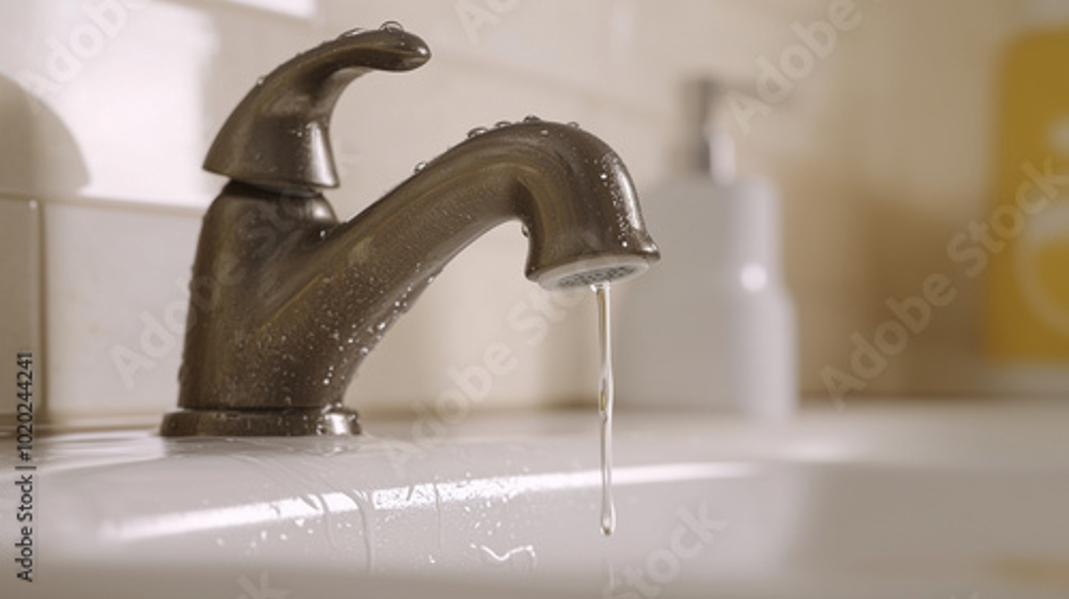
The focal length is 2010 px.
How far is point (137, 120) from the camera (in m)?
0.668
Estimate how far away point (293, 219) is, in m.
0.595
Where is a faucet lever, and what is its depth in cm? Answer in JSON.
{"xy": [304, 110], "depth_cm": 58.0}
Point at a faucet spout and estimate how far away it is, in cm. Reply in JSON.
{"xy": [379, 264], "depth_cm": 57.3}
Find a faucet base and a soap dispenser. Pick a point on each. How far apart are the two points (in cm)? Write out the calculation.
Faucet base: at (261, 422), depth ~ 59.2 cm
Soap dispenser: at (710, 289), depth ~ 89.3 cm
Offset across the image ~ 16.4 cm
Depth offset = 89.3 - 59.2 = 30.1 cm
Distance = sqrt(offset across the image**2 + depth offset**2) = sqrt(16.4**2 + 30.1**2) = 34.3 cm
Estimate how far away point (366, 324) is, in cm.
58.6
